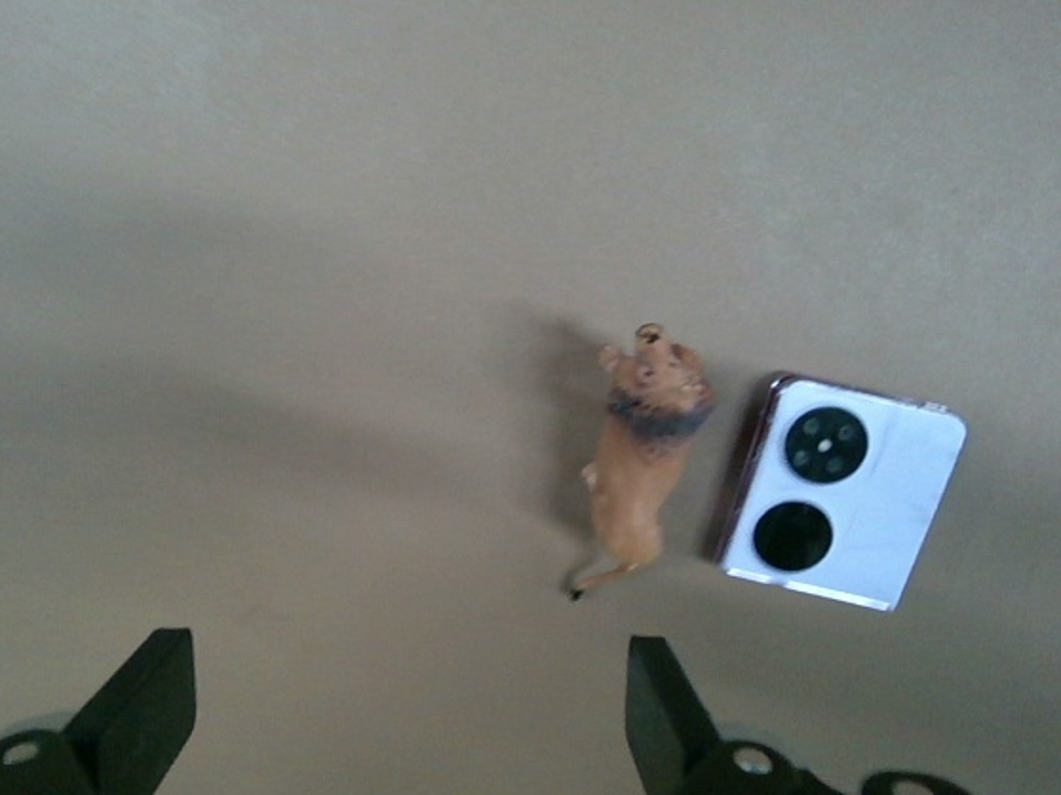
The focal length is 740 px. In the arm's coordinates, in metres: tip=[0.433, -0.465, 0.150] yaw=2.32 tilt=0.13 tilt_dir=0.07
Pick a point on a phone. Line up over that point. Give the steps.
Phone: at (847, 468)
Where the gripper would land: (463, 479)
Error right in the image ≈ 0.151 m
Error up in the image ≈ 0.010 m
Image right, in the arm's axes = (cos(yaw), sin(yaw)) = (cos(2.32), sin(2.32)) = (-0.681, 0.732)
Image up, in the arm's axes = (-sin(yaw), cos(yaw)) = (-0.732, -0.681)
Move = error right × image right + error up × image up = 0.151 × (-0.681, 0.732) + 0.010 × (-0.732, -0.681) = (-0.110, 0.104) m
Goal = tip + move = (0.433, -0.465) + (-0.110, 0.104) = (0.323, -0.361) m
Length of the move = √((-0.110)² + 0.104²) = 0.151 m
Already lined up (within 0.02 m)? 0.151 ≥ 0.02, so no
